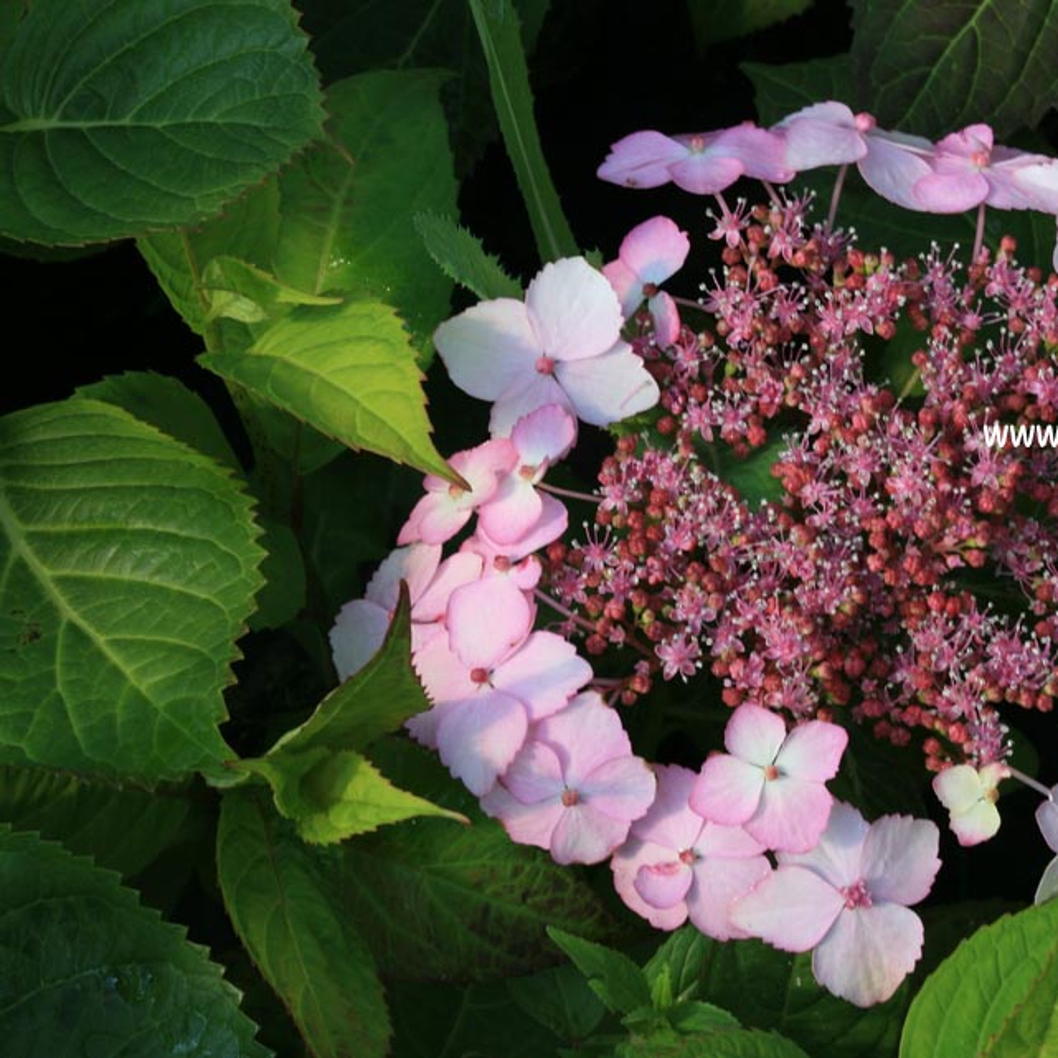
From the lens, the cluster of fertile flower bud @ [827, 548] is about 399 millimeters away.
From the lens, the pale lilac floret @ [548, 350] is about 408 millimeters away.
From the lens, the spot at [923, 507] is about 397 millimeters away.
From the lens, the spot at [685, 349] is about 410 millimeters away.
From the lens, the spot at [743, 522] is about 399 millimeters away.
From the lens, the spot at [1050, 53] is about 451 millimeters away.
